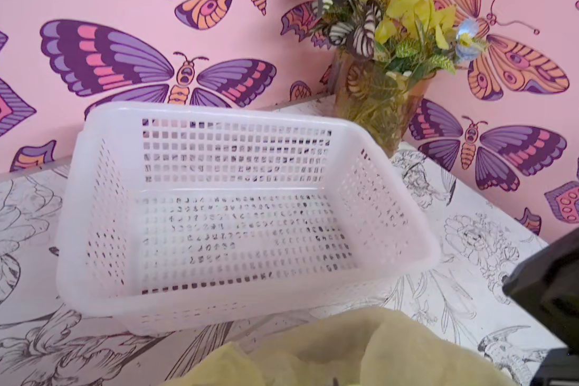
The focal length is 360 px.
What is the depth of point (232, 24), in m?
0.575
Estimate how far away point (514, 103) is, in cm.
64.9
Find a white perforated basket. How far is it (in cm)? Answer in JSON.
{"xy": [230, 215], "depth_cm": 47.7}
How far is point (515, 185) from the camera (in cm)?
69.7
